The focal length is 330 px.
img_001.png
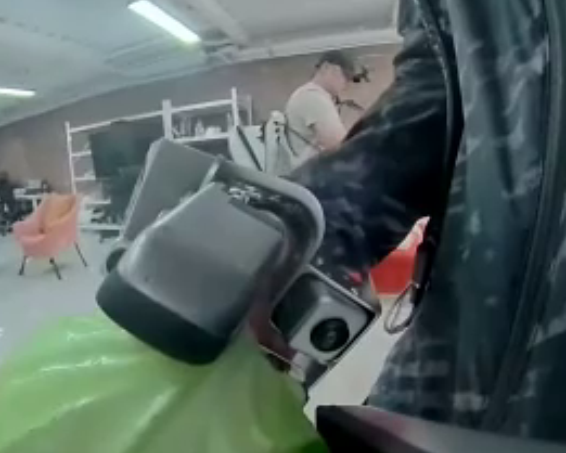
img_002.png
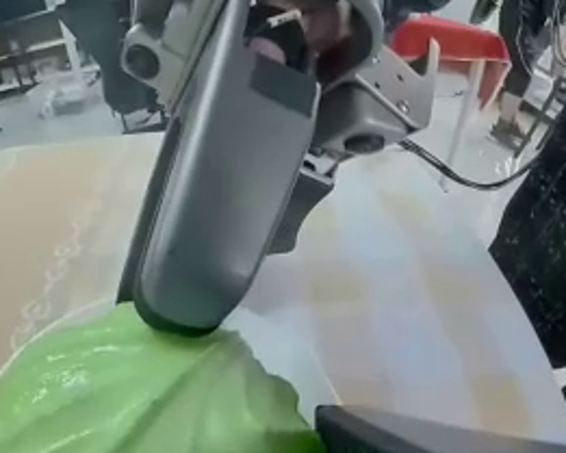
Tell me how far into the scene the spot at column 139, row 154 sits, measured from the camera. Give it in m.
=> About 0.29 meters
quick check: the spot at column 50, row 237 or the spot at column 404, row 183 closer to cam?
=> The spot at column 50, row 237
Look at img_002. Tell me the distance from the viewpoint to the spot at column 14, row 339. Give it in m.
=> About 0.12 meters
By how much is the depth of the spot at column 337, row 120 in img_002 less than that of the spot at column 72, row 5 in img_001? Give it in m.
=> 2.37 meters
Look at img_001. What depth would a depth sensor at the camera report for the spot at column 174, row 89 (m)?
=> About 4.30 meters
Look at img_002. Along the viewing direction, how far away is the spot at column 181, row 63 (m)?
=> About 0.13 meters
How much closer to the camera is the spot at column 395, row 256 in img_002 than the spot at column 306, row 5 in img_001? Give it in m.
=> 3.41 meters
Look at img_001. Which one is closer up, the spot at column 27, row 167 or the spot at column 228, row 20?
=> The spot at column 228, row 20
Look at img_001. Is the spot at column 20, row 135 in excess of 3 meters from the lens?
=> Yes
